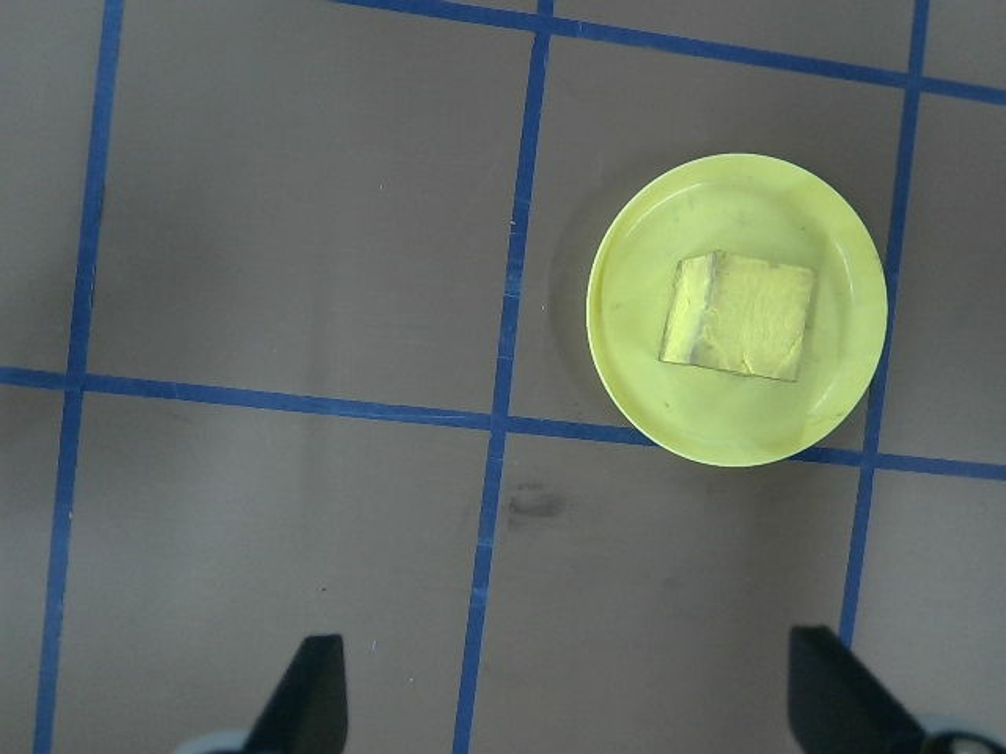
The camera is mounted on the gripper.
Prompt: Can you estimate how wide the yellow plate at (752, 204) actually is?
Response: roughly 18.3 cm

